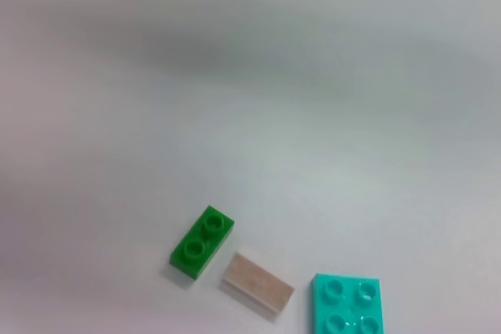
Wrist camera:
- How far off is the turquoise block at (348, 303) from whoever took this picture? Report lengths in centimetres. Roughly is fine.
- ~25 cm
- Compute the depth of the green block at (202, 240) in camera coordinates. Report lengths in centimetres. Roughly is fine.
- ~25 cm
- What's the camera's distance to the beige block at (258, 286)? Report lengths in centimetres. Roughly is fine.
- ~25 cm
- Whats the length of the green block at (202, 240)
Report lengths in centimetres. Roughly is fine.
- ~3 cm
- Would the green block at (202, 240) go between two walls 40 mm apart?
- yes
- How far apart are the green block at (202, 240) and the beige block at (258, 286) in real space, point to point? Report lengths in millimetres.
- ~33 mm
